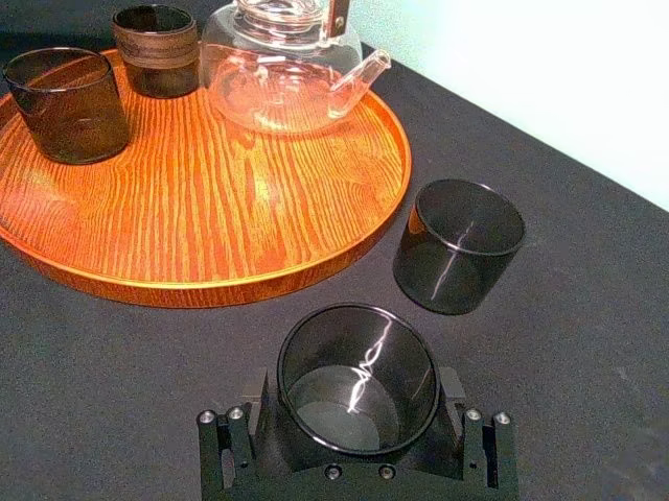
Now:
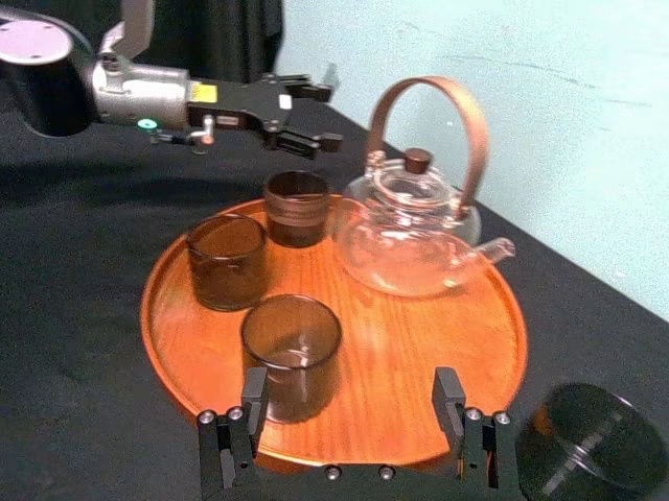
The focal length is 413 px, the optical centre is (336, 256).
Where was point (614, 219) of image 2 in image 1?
[500, 44]
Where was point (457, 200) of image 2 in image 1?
[328, 11]
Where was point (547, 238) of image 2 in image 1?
[440, 78]
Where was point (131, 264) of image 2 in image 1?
out of view
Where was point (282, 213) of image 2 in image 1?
[138, 52]
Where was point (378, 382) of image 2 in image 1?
[260, 215]
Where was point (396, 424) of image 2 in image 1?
[278, 249]
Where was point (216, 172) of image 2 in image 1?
[62, 26]
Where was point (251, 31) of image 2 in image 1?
out of view
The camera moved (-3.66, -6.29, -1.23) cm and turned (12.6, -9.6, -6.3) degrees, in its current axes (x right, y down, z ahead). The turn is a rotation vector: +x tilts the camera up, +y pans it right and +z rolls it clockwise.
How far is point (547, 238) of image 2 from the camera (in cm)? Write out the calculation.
In image 1: (440, 78)
Lens distortion: small
With the camera's turn undone = (440, 78) rotated by (-12.6, 9.6, 6.3) degrees = (522, 186)
Parallax in y = 186 - 238 = -52 px
Pixels from centre = 186 - 256 = -70 px
Depth = (focal length * move down - pixels from centre * move ahead) / parallax = (413 * (-6.29) - (-70) * (-1.23)) / (-52) = (-2597.77 - 86.1) / (-52) = -2683.87 / (-52) = 51.6 cm
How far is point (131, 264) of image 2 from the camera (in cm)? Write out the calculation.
In image 1: out of view, so can't triangulate
Depth by eye ≈ 40.1 cm
